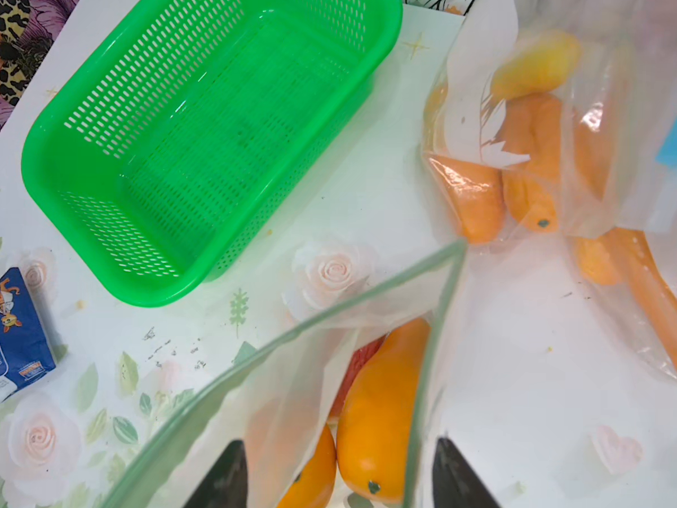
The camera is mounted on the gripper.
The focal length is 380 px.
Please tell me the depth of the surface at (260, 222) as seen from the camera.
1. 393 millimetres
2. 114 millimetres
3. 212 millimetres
1.

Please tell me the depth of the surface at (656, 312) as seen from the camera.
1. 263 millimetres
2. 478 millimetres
1.

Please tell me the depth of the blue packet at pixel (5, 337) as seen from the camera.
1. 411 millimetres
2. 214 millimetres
1.

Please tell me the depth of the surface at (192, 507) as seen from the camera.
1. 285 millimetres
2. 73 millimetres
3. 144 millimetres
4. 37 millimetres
2.

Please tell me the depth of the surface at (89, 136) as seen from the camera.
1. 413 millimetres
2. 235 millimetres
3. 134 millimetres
1.

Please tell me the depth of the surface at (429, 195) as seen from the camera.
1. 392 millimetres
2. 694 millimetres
1.

